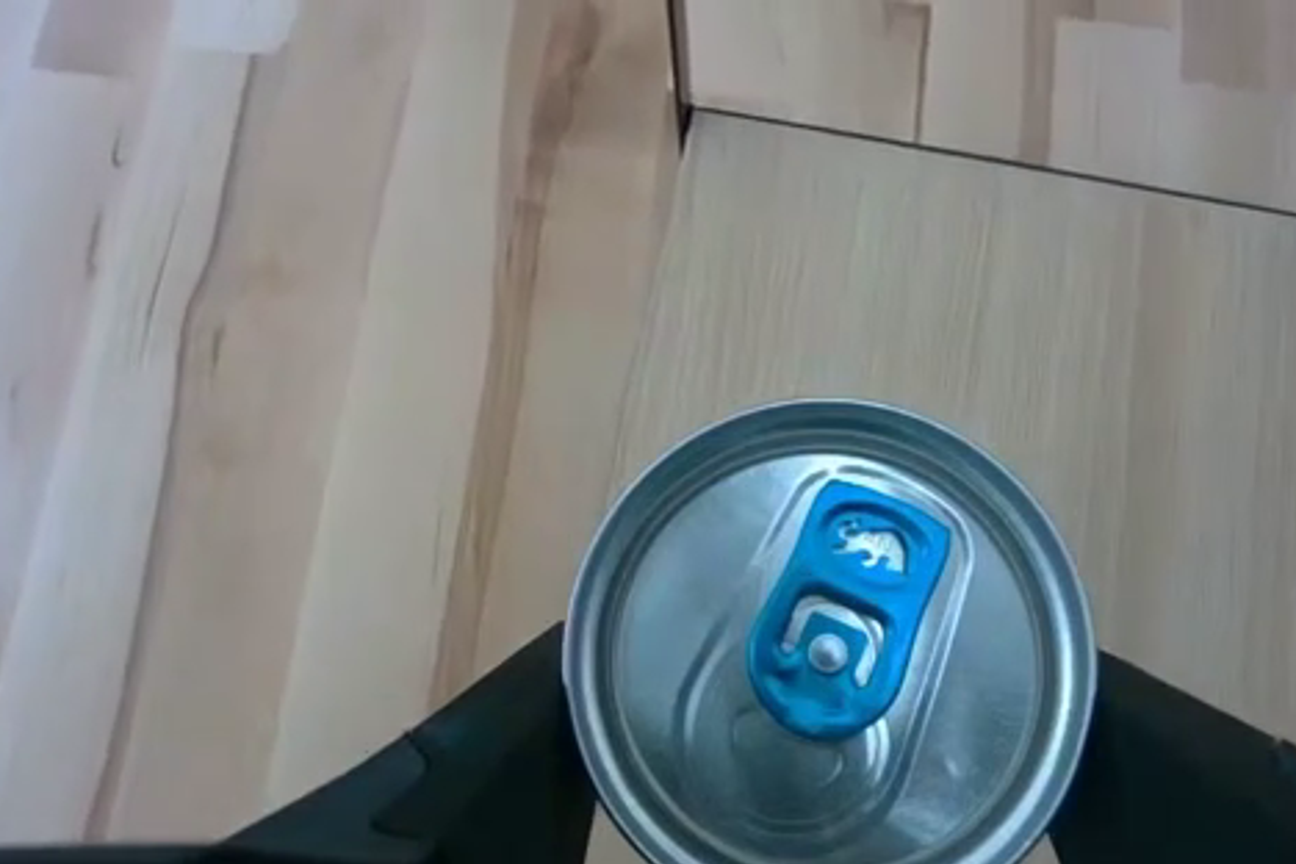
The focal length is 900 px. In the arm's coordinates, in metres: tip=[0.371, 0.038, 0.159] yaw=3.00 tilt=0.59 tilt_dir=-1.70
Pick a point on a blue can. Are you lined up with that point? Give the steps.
Blue can: pixel (826, 660)
Going straight down, the gripper lands at: (813, 662)
Error right in the picture ≈ 0.000 m
Error up in the picture ≈ -0.001 m
Picture right, in the arm's axes = (cos(yaw), sin(yaw)) = (cos(3.00), sin(3.00)) = (-0.990, 0.141)
Picture up, in the arm's axes = (-sin(yaw), cos(yaw)) = (-0.141, -0.990)
Move = error right * picture right + error up * picture up = 0.000 * (-0.990, 0.141) + (-0.001) * (-0.141, -0.990) = (0.000, 0.001) m
New position = tip + move = (0.371, 0.038) + (0.000, 0.001) = (0.371, 0.039) m
Distance to move = sqrt(0.000^2 + 0.001^2) = 0.001 m
Lined up (within 0.02 m)? 0.001 < 0.02, so yes
